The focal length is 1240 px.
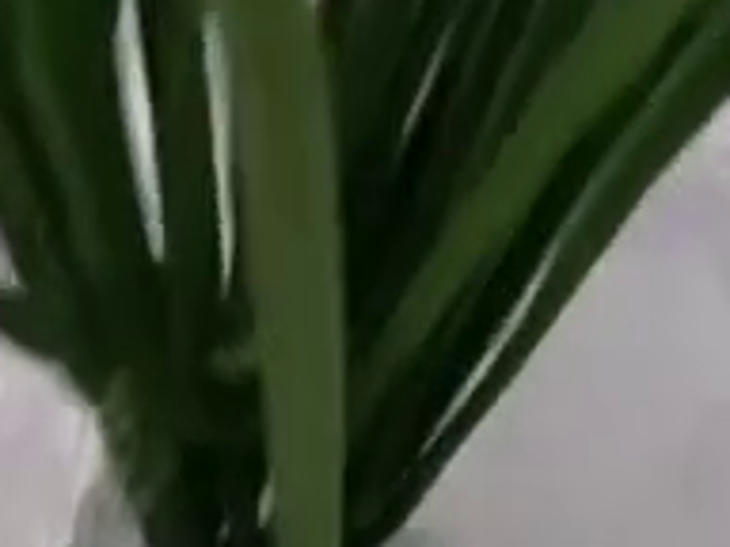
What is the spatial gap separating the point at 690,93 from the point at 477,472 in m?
0.21

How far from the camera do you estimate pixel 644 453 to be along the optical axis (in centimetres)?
29.5

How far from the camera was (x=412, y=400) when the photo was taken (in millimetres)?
96

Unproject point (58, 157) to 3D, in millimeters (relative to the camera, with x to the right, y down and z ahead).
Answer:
(-21, -8, 82)

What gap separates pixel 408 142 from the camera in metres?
0.09

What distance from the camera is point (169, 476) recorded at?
0.10 metres

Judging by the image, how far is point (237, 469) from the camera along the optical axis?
0.10 metres

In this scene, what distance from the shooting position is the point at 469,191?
8.8 centimetres

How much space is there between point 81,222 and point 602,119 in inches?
1.37

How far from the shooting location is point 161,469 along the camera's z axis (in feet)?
0.31

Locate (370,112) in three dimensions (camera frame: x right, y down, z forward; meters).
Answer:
(0.000, -0.011, 0.088)

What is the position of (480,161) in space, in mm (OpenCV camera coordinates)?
(7, -7, 88)

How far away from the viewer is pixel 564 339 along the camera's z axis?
0.33 metres

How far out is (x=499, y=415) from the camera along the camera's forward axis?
30.2cm
